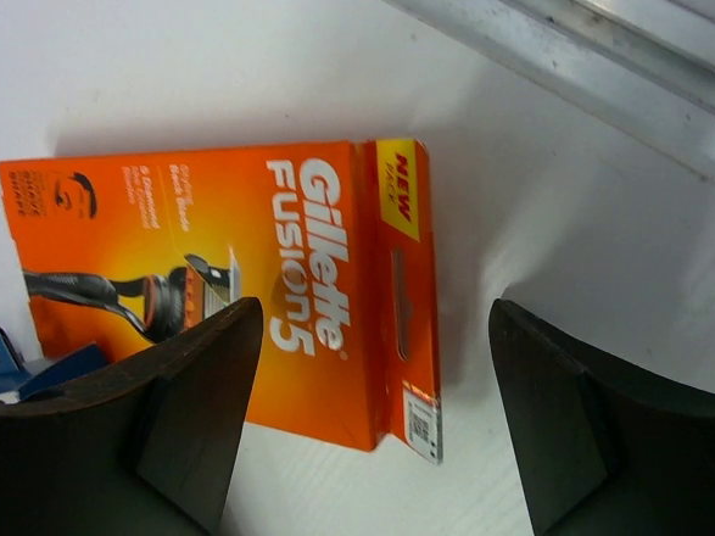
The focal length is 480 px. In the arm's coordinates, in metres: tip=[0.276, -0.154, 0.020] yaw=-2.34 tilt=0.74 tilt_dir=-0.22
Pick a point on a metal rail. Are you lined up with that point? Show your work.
Metal rail: pixel (574, 24)
Where the gripper would land if lowered straight down: (366, 302)
Offset right in the picture ≈ 0.051 m
Offset up in the picture ≈ 0.080 m
Picture right, in the arm's axes = (cos(yaw), sin(yaw)) = (cos(-2.34), sin(-2.34)) = (-0.696, -0.718)
Picture up, in the arm's axes = (-sin(yaw), cos(yaw)) = (0.718, -0.696)
Move = offset right × picture right + offset up × picture up = 0.051 × (-0.696, -0.718) + 0.080 × (0.718, -0.696) = (0.022, -0.092) m
New position = tip + move = (0.276, -0.154) + (0.022, -0.092) = (0.298, -0.246) m
Length of the move = √(0.022² + (-0.092)²) = 0.095 m
Lined up (within 0.02 m)? 0.095 ≥ 0.02, so no
